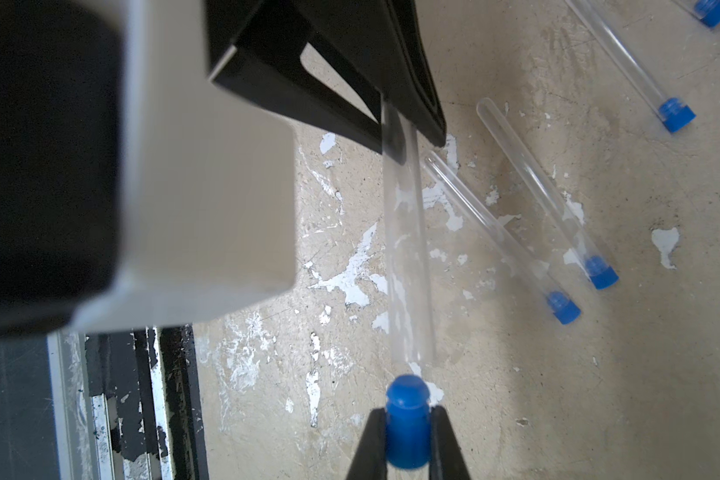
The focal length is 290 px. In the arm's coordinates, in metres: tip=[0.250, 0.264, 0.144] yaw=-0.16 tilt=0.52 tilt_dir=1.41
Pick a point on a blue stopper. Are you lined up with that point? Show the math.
Blue stopper: at (407, 445)
Where the gripper would land: (404, 427)
Offset right in the picture ≈ 0.001 m
Offset up in the picture ≈ 0.001 m
Picture right, in the arm's axes = (cos(yaw), sin(yaw)) = (cos(-0.16), sin(-0.16)) = (0.987, -0.159)
Picture up, in the arm's axes = (-sin(yaw), cos(yaw)) = (0.159, 0.987)
Move = offset right × picture right + offset up × picture up = 0.001 × (0.987, -0.159) + 0.001 × (0.159, 0.987) = (0.001, 0.001) m
New position = tip + move = (0.250, 0.264) + (0.001, 0.001) = (0.251, 0.265) m
Distance to move = √(0.001² + 0.001²) = 0.001 m
Lined up (within 0.02 m)? 0.001 < 0.02, so yes
